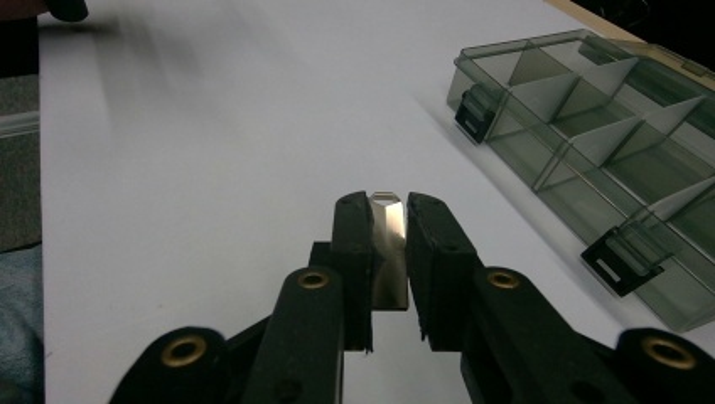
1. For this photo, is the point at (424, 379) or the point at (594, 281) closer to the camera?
the point at (424, 379)
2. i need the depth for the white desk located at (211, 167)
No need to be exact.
211 millimetres
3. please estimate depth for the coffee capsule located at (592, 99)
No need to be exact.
can't see any coffee capsule
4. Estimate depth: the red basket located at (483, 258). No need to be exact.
not visible
